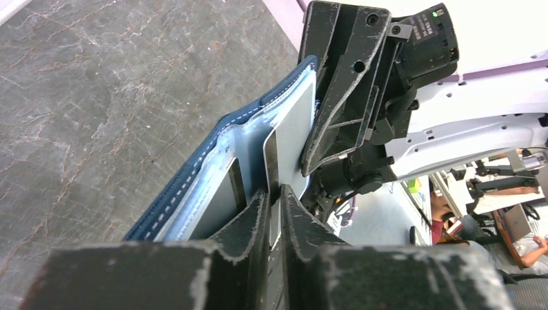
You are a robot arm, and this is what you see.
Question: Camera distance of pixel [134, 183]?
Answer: ~11.4 in

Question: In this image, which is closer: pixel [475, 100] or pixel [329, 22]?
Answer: Pixel [329, 22]

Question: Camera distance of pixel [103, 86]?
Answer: ~11.8 in

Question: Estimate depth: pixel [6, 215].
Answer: ~8.3 in

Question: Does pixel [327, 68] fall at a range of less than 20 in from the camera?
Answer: Yep

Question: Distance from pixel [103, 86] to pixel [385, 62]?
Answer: ~11.2 in

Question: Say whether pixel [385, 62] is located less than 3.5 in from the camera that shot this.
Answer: Nope

